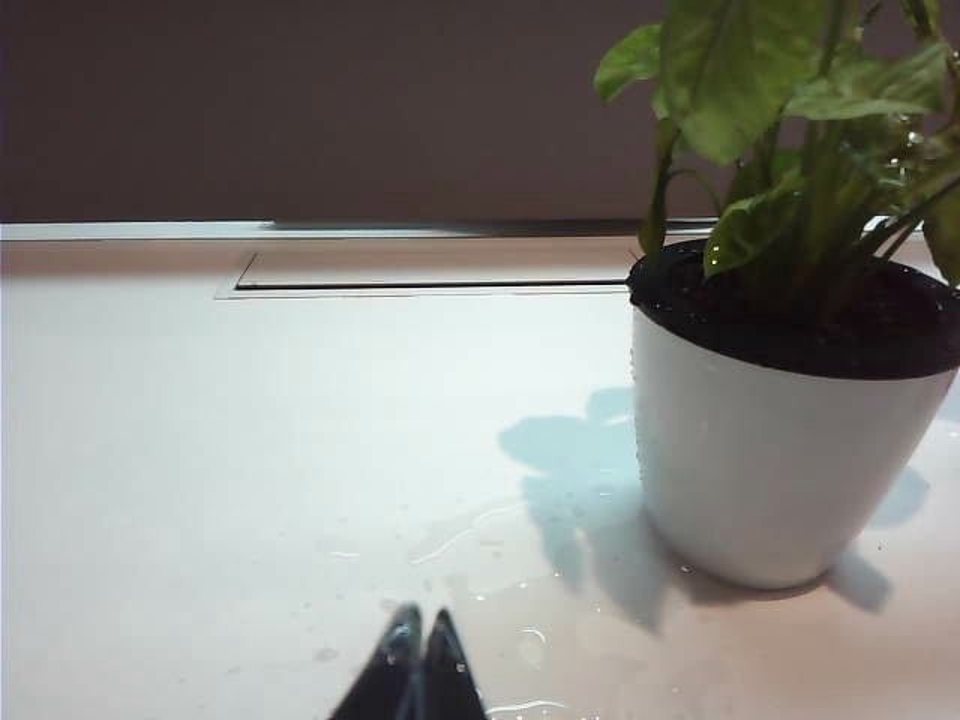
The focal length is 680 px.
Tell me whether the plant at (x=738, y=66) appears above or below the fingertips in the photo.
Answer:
above
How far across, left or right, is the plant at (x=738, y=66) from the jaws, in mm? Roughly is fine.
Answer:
74 mm to the right
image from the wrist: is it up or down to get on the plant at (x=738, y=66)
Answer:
up
